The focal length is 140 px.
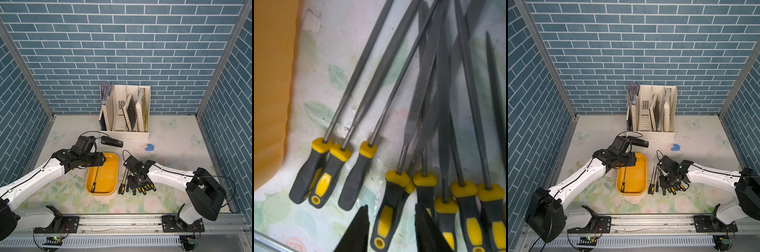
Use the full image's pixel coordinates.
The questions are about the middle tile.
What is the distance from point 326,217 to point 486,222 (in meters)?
0.143

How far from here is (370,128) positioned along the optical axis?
11.3cm

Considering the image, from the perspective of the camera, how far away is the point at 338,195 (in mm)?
136

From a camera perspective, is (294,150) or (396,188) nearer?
(396,188)

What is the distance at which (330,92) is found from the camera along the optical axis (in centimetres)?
11.3

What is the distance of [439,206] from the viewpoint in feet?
0.340

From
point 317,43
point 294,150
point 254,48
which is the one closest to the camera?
point 254,48

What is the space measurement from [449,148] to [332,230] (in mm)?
142

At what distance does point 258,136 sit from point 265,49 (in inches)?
2.00

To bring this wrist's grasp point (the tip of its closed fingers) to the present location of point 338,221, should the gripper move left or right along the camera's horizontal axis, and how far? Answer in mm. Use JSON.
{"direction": "left", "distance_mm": 48}

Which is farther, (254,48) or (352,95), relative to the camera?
(352,95)

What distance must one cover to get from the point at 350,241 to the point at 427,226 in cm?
3.8

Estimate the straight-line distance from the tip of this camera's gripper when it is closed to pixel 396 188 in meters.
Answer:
0.015

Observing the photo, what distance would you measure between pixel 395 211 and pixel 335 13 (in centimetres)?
13.6

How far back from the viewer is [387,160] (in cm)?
11.6

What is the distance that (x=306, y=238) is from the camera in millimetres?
161

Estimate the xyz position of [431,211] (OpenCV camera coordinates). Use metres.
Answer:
(0.039, 0.061, 0.105)

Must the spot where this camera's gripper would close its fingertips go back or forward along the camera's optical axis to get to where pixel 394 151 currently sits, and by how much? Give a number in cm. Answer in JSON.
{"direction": "forward", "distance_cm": 1.9}

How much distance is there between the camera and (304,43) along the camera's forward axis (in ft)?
0.355

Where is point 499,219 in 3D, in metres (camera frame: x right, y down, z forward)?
(0.085, 0.062, 0.095)

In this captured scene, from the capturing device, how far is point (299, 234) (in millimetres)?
162

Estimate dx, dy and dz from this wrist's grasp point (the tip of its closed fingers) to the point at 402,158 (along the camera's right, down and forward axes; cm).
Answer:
(1.2, -3.0, 1.2)

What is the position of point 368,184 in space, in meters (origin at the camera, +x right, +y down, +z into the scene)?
(-0.010, 0.048, 0.125)

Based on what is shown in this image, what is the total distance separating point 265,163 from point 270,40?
0.258ft

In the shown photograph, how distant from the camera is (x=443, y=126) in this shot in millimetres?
96

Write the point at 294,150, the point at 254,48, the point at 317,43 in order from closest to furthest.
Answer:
the point at 254,48 → the point at 317,43 → the point at 294,150
